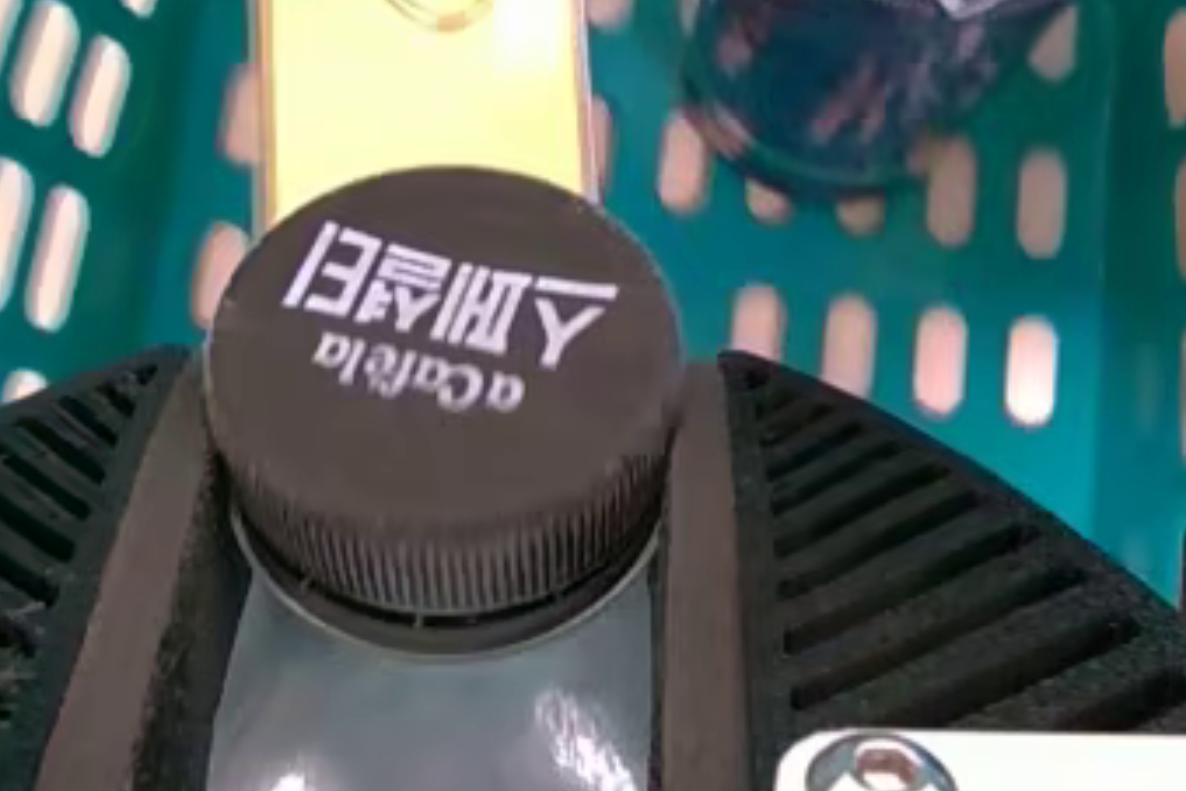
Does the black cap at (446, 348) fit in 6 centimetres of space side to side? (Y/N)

Y

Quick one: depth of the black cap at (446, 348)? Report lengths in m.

0.112 metres

